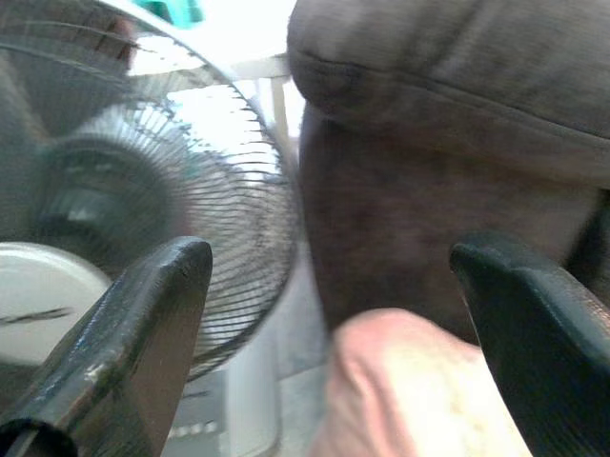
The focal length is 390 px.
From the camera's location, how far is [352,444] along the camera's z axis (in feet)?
1.09

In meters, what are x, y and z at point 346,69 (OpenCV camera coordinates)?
(0.020, -0.083, 0.206)

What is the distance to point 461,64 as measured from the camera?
0.19m

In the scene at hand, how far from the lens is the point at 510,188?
251mm

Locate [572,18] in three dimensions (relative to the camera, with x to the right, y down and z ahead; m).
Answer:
(0.129, -0.101, 0.190)

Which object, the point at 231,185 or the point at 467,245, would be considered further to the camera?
the point at 231,185

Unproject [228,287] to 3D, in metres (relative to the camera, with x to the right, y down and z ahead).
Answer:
(-0.072, 0.056, 0.348)

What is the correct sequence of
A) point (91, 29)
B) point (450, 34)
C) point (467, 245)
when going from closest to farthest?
point (467, 245)
point (450, 34)
point (91, 29)

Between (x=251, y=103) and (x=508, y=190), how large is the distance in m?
0.18

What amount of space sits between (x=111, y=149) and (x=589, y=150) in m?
0.31

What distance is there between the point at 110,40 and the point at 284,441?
538mm

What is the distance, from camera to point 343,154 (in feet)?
0.85

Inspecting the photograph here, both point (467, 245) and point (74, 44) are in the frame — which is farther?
point (74, 44)

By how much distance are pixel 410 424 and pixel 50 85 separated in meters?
0.35

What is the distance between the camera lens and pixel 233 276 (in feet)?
1.14

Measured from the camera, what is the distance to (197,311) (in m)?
0.09

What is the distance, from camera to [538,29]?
0.19 metres

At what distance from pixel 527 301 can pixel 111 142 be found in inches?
11.69

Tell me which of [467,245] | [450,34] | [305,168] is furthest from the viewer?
[305,168]

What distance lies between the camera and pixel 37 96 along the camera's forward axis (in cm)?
25.3

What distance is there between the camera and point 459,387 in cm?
30.2

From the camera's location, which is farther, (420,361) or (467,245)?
(420,361)

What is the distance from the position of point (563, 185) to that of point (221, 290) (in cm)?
27.4
